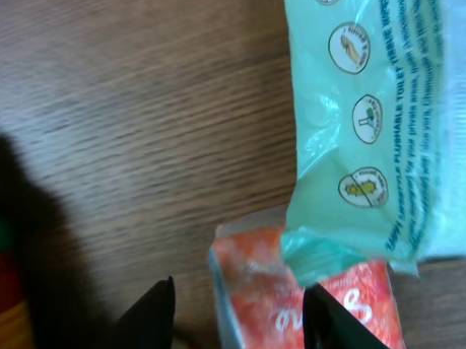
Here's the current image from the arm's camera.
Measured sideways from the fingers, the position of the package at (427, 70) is 40 mm right.
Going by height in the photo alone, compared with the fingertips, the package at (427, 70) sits higher.
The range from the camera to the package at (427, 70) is 68 mm.
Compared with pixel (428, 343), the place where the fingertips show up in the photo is higher.
